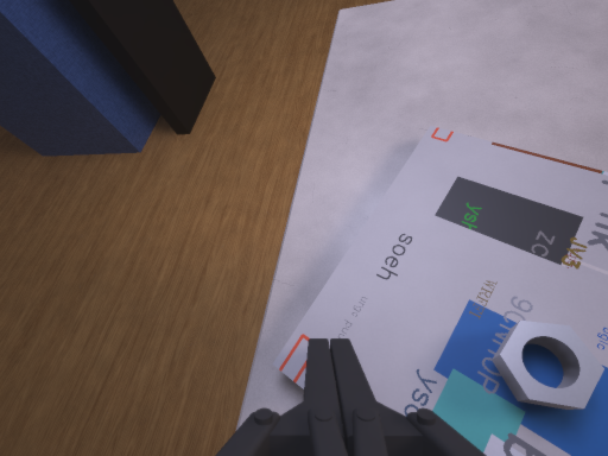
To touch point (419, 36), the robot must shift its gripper 7.7cm to the right, 18.7cm up and 12.9cm forward.
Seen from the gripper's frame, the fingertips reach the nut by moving 8.1cm to the right, 1.1cm up and 2.0cm back.
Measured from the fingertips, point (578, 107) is 19.2cm away.
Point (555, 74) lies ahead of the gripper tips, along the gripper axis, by 7.5cm.
